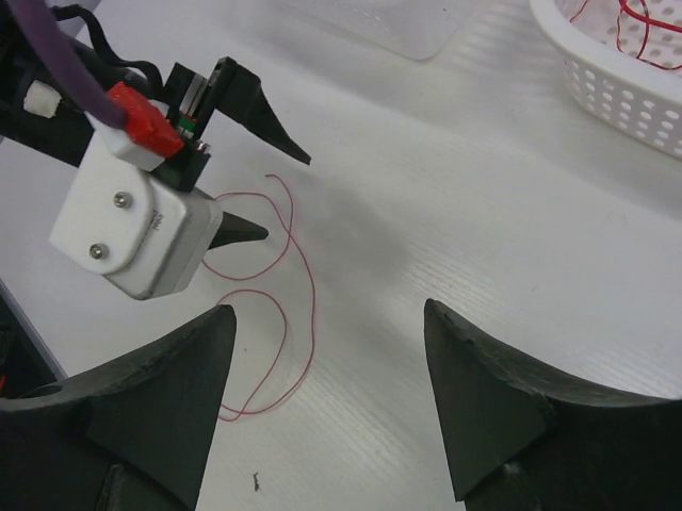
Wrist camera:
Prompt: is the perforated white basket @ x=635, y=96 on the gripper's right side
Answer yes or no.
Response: yes

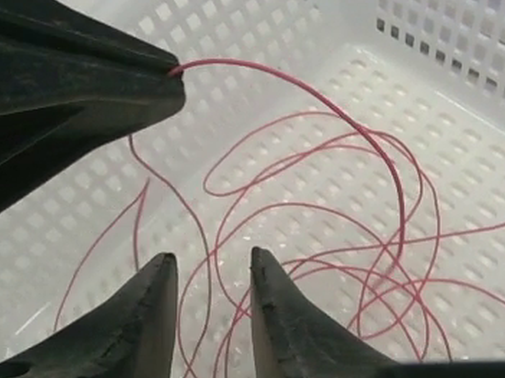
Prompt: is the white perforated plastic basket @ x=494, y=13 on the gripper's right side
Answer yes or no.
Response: yes

